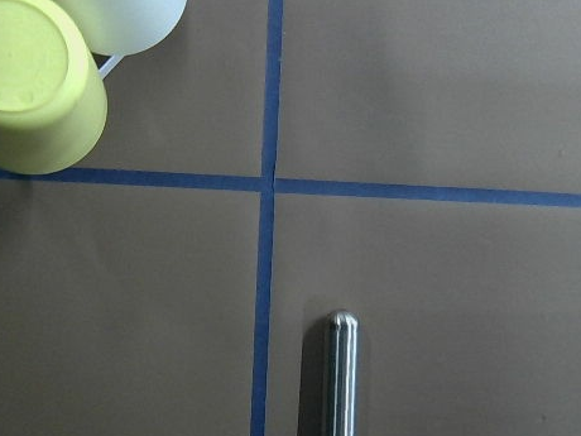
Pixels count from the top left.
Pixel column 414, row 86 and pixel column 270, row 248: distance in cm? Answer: 14.7 cm
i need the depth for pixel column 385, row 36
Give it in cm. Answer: 40.2 cm
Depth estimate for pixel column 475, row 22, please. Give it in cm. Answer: 40.9 cm
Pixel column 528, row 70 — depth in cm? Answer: 41.3 cm
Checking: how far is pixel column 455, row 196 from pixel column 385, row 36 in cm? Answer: 11.9 cm
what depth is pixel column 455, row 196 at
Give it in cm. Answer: 40.9 cm
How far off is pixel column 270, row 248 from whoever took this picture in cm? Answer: 39.5 cm
